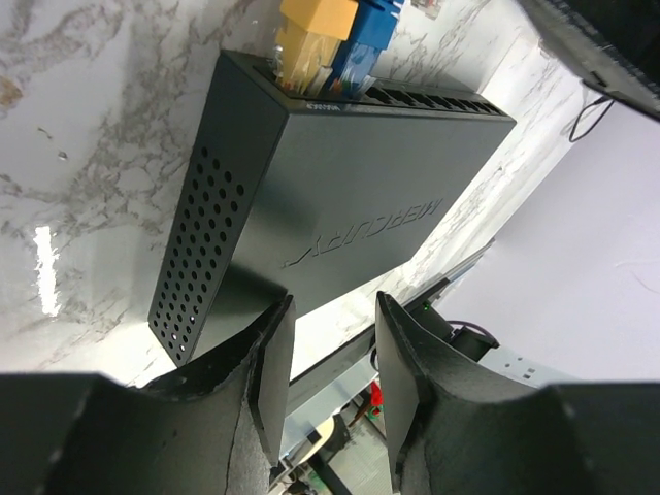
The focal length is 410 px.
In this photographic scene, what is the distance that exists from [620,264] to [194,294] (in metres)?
0.776

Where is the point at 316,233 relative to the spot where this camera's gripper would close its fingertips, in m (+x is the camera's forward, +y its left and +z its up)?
(-0.020, 0.005, 0.024)

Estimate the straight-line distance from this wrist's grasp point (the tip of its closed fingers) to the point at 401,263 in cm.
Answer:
9.2

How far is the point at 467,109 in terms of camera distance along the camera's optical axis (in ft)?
0.527

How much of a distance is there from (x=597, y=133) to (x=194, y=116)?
2.413 ft

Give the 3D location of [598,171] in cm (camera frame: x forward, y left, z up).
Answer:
(66.6, -43.7, 12.9)

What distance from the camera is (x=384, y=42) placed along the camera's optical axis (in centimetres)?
9.9

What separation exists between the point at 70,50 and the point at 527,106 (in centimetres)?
29.8

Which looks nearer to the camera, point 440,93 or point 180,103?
point 180,103

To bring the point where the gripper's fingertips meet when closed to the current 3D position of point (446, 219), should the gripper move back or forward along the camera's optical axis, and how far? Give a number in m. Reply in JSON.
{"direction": "forward", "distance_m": 0.213}

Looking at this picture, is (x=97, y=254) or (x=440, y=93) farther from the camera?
(x=440, y=93)

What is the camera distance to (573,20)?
115 mm

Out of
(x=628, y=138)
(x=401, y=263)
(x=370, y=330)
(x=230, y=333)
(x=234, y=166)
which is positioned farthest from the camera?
(x=628, y=138)

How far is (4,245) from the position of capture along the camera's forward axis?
0.085m

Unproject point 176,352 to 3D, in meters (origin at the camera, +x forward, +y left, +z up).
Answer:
(0.134, 0.053, -0.034)

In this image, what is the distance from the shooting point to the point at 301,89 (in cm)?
9.2

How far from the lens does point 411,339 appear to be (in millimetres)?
97

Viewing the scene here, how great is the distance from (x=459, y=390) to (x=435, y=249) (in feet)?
1.245

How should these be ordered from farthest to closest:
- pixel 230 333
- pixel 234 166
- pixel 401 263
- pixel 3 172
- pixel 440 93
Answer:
pixel 401 263, pixel 440 93, pixel 230 333, pixel 234 166, pixel 3 172

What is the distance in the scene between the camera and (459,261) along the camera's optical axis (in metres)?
0.660

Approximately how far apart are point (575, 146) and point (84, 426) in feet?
2.599

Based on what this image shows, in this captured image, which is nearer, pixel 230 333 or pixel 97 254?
pixel 97 254

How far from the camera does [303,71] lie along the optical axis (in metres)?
0.089

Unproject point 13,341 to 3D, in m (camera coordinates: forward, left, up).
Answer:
(0.106, 0.085, -0.025)

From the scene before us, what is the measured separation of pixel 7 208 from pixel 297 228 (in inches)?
2.62

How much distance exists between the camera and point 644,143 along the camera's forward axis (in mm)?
616

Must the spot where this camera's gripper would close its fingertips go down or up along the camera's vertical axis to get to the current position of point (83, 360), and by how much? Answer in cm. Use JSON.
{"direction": "down", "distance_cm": 1.8}
